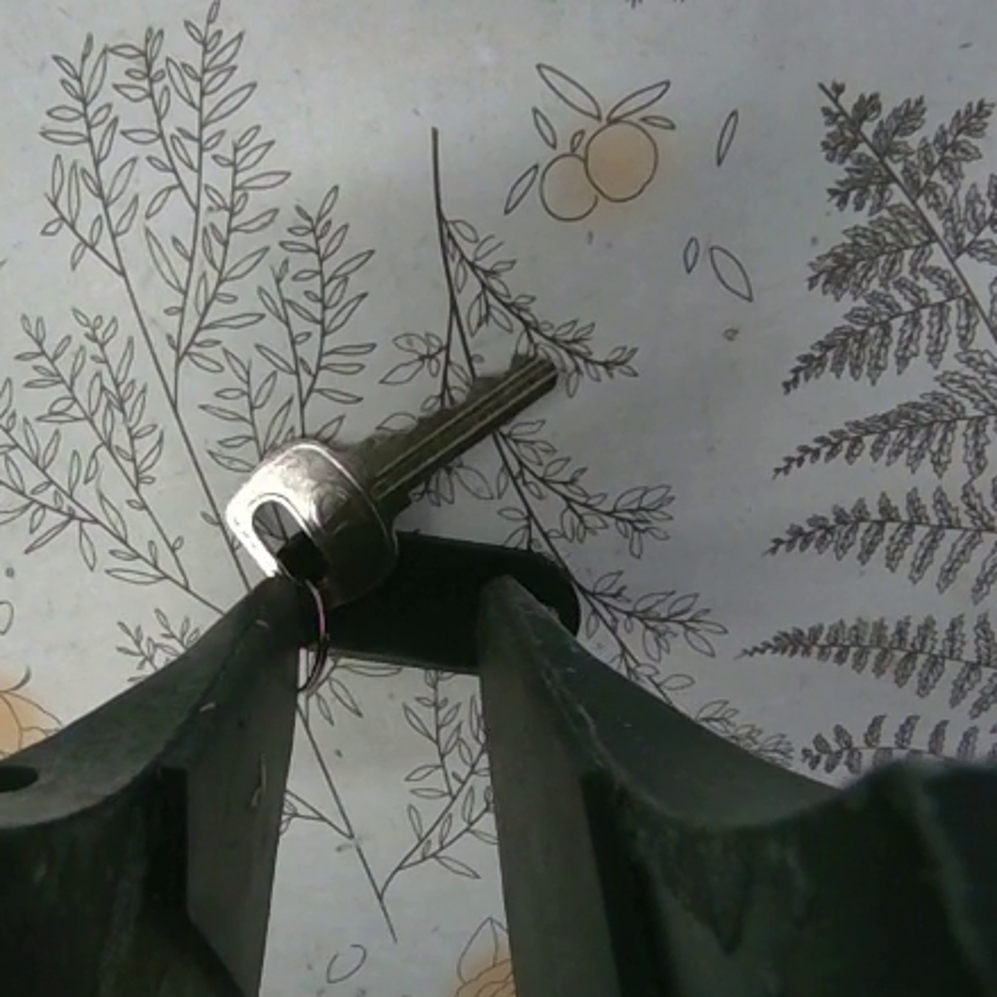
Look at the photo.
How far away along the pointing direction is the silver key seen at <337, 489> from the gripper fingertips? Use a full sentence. The silver key seen at <337, 489> lies ahead of the gripper tips, along the gripper axis, by 1.1 centimeters.
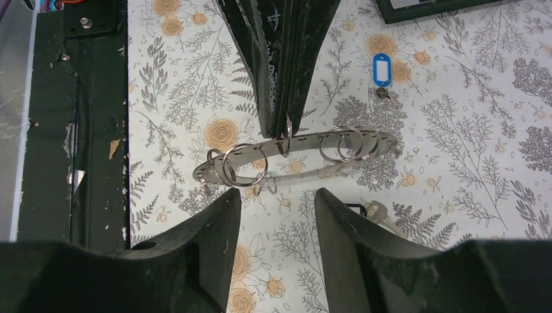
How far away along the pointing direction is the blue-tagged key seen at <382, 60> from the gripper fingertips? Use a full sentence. The blue-tagged key seen at <382, 60> lies ahead of the gripper tips, along the gripper axis, by 25.0 centimeters.
